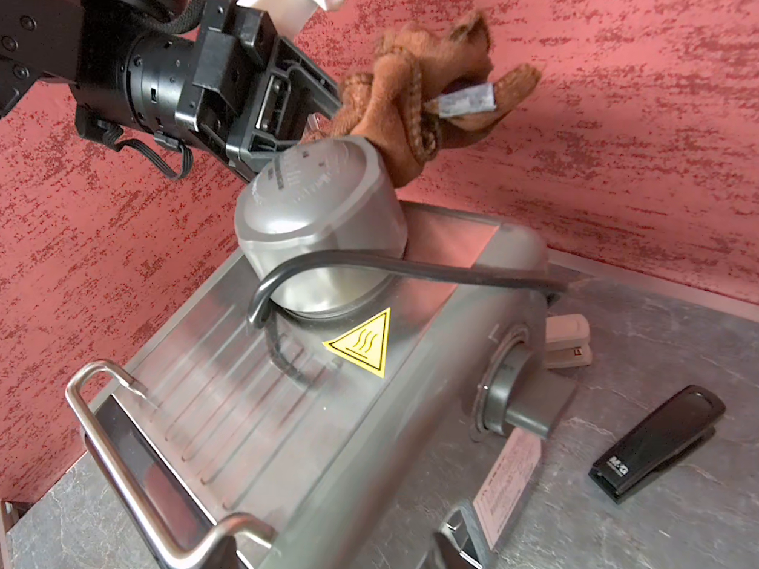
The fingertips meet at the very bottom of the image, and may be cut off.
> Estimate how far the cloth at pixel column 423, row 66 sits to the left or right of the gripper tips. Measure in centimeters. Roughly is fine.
5 centimeters to the right
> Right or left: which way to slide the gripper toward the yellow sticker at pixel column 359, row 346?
right
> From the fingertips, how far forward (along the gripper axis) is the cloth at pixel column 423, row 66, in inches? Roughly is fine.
7 inches
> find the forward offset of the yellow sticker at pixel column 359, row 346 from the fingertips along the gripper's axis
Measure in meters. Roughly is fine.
0.09 meters
